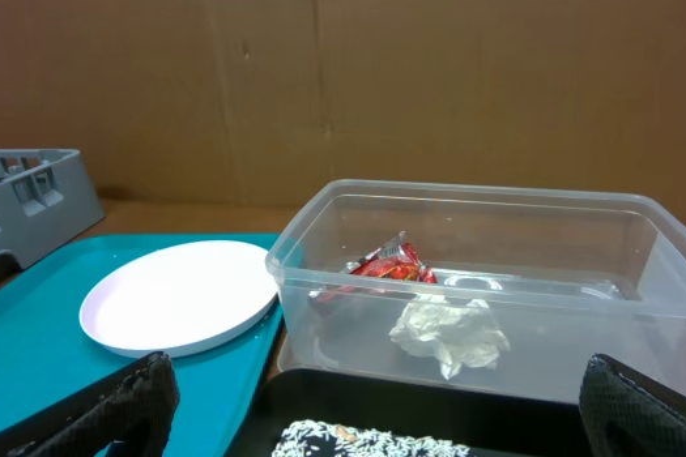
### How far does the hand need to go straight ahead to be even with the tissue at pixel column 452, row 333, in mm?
Around 165 mm.

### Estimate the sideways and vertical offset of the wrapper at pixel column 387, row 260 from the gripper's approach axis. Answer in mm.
Right: 9 mm, down: 137 mm.

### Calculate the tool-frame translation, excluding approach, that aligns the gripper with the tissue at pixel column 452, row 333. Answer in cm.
Right: 5.2 cm, down: 12.4 cm.

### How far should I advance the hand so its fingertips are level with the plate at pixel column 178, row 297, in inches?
Around 11.3 in.

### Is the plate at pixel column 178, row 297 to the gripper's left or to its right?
Left.

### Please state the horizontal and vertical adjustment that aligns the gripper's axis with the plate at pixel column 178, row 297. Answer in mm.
Left: 204 mm, down: 179 mm.

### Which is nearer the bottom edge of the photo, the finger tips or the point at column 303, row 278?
The finger tips.

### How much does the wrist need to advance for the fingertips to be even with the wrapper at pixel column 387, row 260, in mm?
Around 290 mm.

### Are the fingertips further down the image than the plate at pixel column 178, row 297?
Yes.

